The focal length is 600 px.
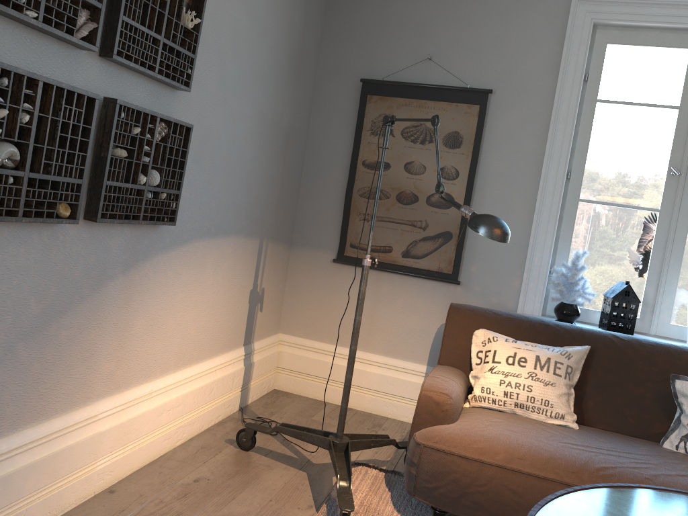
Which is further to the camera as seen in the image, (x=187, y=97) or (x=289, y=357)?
(x=289, y=357)

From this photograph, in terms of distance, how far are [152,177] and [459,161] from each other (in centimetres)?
188

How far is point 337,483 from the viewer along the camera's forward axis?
7.58ft

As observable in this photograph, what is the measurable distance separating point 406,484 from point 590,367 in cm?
103

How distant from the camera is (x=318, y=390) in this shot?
375 centimetres

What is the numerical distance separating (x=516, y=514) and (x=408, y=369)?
149cm

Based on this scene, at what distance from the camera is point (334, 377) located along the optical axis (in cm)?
372

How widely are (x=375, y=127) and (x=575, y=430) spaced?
202 centimetres

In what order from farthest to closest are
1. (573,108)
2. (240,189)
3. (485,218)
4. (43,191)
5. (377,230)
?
1. (377,230)
2. (573,108)
3. (240,189)
4. (485,218)
5. (43,191)

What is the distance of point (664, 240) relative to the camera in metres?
3.23

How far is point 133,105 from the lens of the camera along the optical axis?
203 centimetres

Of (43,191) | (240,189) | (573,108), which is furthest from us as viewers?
(573,108)

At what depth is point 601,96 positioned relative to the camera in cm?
331

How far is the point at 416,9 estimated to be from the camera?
355cm

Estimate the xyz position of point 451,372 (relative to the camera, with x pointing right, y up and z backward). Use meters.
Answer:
(0.49, -0.55, -2.74)

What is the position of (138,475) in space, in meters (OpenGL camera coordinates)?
(-0.84, -0.91, -2.44)

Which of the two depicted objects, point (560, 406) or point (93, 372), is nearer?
point (93, 372)

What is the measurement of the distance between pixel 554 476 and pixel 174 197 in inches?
70.0

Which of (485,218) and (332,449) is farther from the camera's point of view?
(332,449)

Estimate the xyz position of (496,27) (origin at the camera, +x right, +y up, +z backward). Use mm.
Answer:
(874, 1304, -3423)

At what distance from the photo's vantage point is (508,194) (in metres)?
3.43

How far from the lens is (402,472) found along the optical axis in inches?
113

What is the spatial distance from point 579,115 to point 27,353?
9.74 feet
